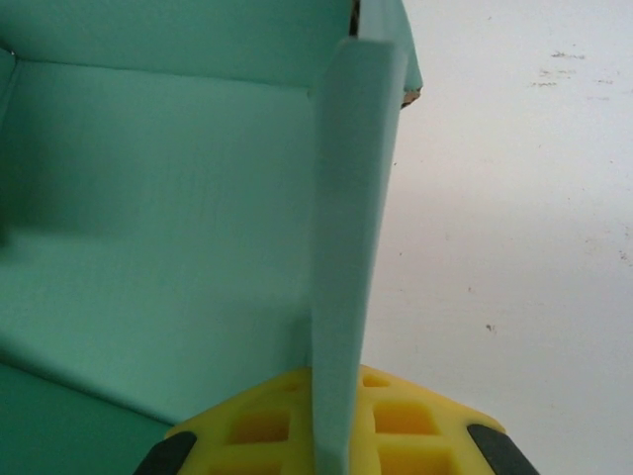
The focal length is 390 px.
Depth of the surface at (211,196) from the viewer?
119 mm

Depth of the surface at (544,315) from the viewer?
189 mm

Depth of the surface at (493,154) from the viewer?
226 mm

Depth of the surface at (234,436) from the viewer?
67 mm

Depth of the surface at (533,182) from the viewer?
218 mm

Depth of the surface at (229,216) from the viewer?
118 mm

